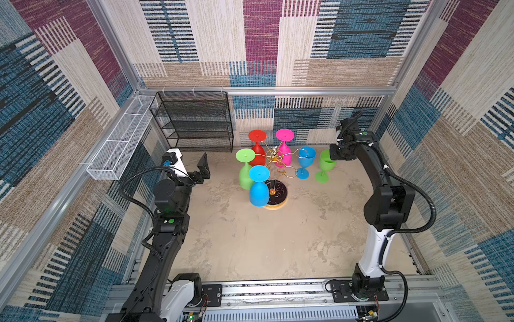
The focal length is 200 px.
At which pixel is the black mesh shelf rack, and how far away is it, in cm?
(196, 121), 111.8 cm
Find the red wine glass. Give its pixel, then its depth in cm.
(257, 136), 84.9 cm
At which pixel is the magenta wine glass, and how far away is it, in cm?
(284, 135), 85.1 cm
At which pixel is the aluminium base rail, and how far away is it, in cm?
(272, 300), 74.2 cm
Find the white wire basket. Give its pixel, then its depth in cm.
(107, 166), 70.2 cm
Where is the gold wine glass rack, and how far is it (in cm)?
(277, 189), 103.0 cm
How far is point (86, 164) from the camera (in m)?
0.644
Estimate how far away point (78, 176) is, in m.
0.613
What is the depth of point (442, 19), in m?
0.722
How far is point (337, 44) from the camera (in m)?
0.824
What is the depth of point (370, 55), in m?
0.862
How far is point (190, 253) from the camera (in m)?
0.850
